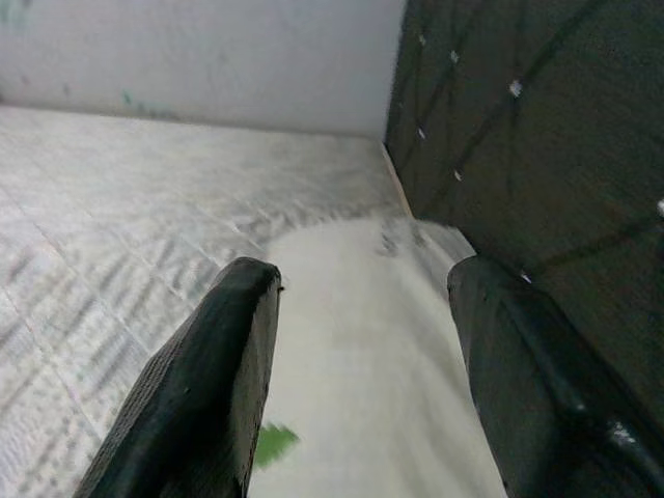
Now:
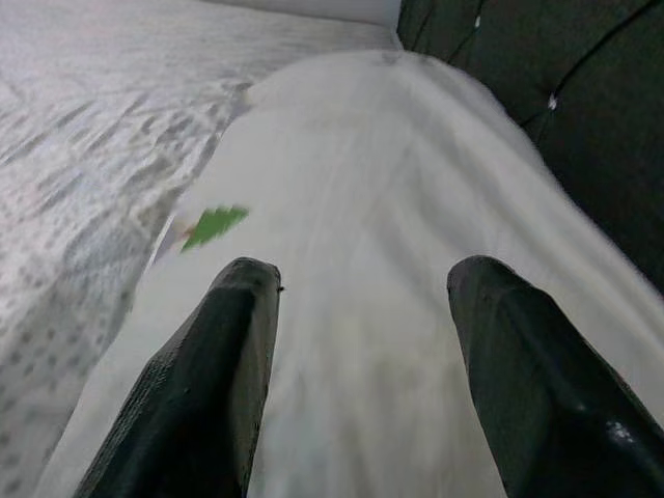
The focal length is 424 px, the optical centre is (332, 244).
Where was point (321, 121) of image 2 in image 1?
[343, 334]
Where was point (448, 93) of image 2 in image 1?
[441, 291]
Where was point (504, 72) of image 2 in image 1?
[484, 236]
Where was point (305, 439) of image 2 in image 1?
out of view
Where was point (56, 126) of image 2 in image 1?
[99, 287]
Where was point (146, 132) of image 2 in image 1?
[178, 288]
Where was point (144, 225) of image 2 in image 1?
hidden
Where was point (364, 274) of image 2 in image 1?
out of view
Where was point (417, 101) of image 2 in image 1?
[418, 304]
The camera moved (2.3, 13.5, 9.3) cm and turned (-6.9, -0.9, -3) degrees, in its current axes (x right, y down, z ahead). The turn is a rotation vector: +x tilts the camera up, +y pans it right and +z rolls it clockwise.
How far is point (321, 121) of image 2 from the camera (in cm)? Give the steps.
In image 1: (343, 334)
Lens distortion: small
Corrected for the turn = (343, 334) rotated by (6.9, 0.9, 3) degrees = (346, 282)
Shift in y = 282 - 121 = 161 px
Pixels from centre = 282 - 244 = 38 px
Depth = (focal length × move down - pixels from centre × move ahead) / shift = (424 × 13.5 - 38 × 9.3) / 161 = (5724 - 353.4) / 161 = 5370.6 / 161 = 33.4 cm
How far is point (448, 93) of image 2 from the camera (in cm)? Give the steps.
In image 1: (441, 291)
Lens distortion: small
Corrected for the turn = (441, 291) rotated by (6.9, 0.9, 3) degrees = (446, 246)
Shift in y = 246 - 93 = 153 px
Pixels from centre = 246 - 244 = 2 px
Depth = (focal length × move down - pixels from centre × move ahead) / shift = (424 × 13.5 - 2 × 9.3) / 153 = (5724 - 18.6) / 153 = 5705.4 / 153 = 37.3 cm
